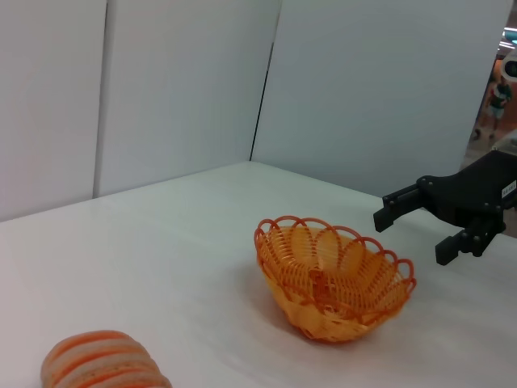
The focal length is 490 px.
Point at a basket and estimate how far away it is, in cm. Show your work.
Pixel: (358, 298)
Edge pixels: (255, 245), (394, 315)
Apparent span = √((394 - 255)² + (315 - 245)²) = 156 px
Real span ≈ 12.6 cm
Depth = focal length · real span / apparent span = 490 · 12.6 / 156 = 39.6 cm
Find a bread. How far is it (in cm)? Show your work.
Pixel: (105, 359)
Edge pixels: (44, 359), (151, 359)
Apparent span = 151 - 44 = 107 px
Real span ≈ 5.7 cm
Depth = focal length · real span / apparent span = 490 · 5.7 / 107 = 26.1 cm
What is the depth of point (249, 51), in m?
0.80
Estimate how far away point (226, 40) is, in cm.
73.2
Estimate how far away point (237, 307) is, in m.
0.41
